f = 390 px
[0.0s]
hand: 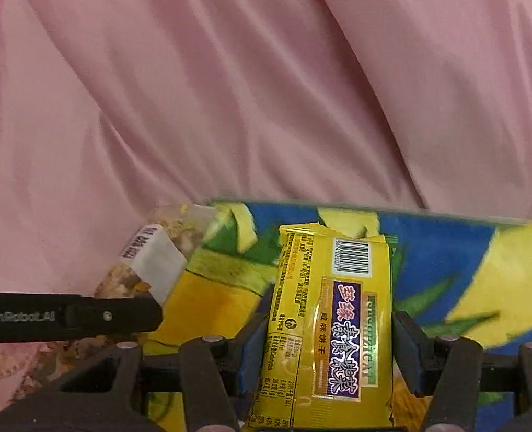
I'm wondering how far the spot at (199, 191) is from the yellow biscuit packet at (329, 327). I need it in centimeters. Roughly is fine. 29 centimetres
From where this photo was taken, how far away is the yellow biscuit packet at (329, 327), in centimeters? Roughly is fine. 13 centimetres
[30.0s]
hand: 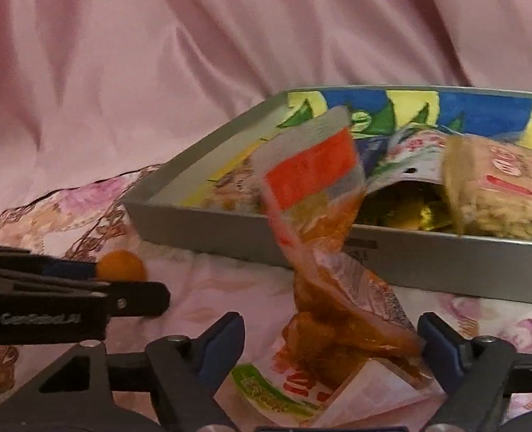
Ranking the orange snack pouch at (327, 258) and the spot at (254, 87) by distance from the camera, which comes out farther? the spot at (254, 87)
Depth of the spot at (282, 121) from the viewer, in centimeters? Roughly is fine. 43 centimetres
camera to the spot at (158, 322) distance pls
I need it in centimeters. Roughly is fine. 20 centimetres
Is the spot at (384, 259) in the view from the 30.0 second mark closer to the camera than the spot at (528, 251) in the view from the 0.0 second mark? yes
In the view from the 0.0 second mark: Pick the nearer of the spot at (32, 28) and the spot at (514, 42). the spot at (514, 42)
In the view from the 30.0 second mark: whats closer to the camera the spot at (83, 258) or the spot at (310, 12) the spot at (83, 258)
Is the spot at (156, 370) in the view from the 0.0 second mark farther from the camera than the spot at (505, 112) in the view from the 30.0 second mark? no
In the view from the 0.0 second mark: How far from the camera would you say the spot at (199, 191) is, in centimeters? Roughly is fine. 40 centimetres
